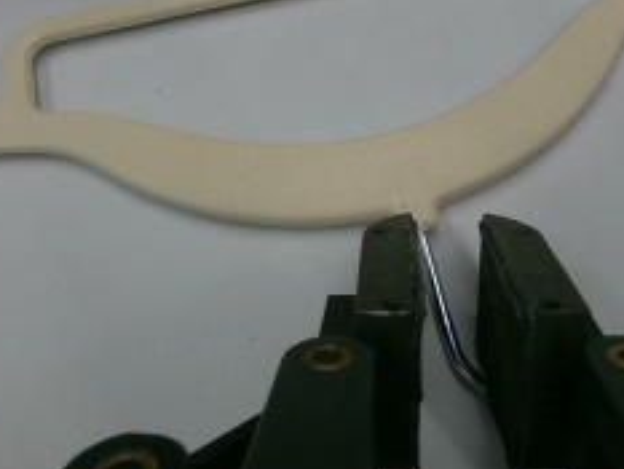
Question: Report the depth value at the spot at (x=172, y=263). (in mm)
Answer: 119 millimeters.

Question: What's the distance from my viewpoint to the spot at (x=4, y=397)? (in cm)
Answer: 11.2 centimeters.

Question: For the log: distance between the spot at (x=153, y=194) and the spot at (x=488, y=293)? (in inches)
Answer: 2.8 inches.

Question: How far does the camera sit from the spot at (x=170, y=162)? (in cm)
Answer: 12.7 centimeters.

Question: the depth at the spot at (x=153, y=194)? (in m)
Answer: 0.123 meters.

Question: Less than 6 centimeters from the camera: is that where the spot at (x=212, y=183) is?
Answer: No.

